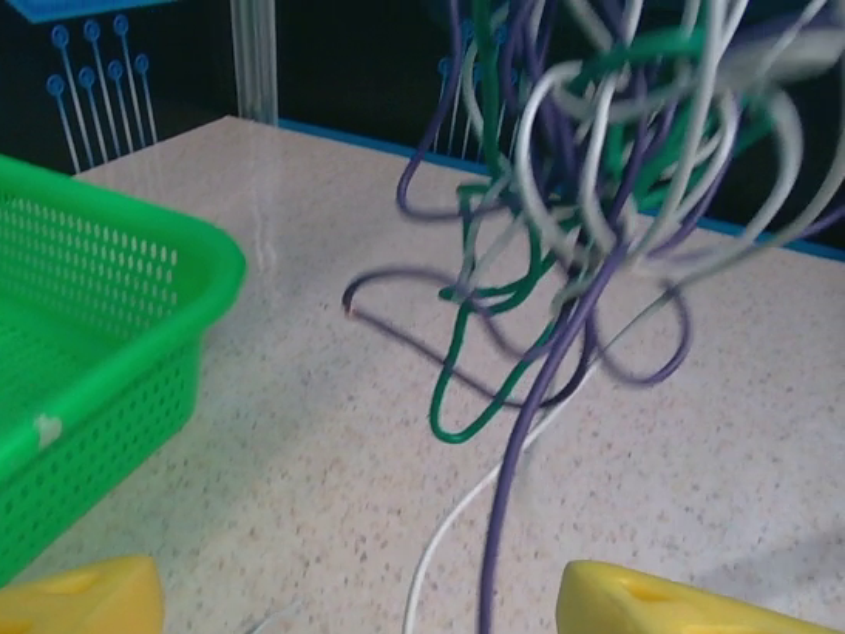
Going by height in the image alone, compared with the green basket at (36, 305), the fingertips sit lower.
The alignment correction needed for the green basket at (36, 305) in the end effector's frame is 218 millimeters left and 71 millimeters down.
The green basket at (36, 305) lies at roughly 401 millimeters from the camera.
